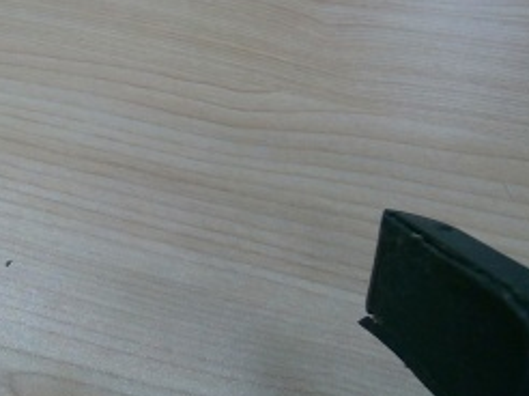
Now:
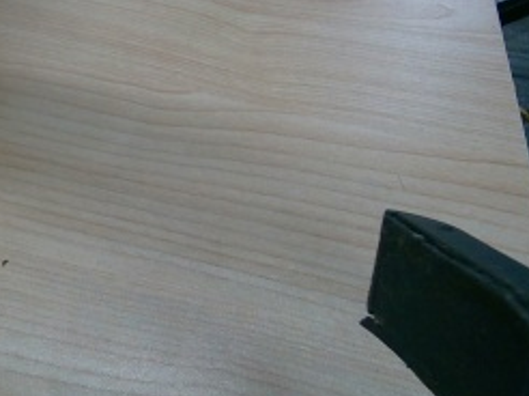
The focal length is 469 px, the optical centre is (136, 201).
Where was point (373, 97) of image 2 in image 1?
[469, 96]
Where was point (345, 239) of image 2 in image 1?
hidden
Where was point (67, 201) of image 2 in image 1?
[150, 209]
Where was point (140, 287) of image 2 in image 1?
[234, 303]
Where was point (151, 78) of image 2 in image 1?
[228, 76]
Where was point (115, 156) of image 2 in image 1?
[196, 161]
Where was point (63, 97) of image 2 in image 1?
[137, 98]
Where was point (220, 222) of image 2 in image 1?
[313, 234]
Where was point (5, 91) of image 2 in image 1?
[76, 91]
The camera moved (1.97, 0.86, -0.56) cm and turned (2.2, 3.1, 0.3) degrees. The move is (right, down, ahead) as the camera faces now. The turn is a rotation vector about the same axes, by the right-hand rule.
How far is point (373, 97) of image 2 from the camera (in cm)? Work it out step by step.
Same point in image 1: (469, 96)
Lens distortion: small
Without the rotation = (469, 96) rotated by (-2.2, -3.1, -0.3) degrees = (429, 117)
Parallax in x = 429 − 373 = 56 px
Pixels from centre = 429 − 136 = 293 px
Depth = (focal length × move right − pixels from centre × move ahead) ÷ parallax = (469 × 1.97 − 293 × (-0.56)) ÷ 56 = (923.93 − (-164.08)) ÷ 56 = 1088.01 ÷ 56 = 19.4 cm
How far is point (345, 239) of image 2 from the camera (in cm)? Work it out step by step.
Same point in image 1: hidden, so can't triangulate
Estimated depth ≈ 15.0 cm
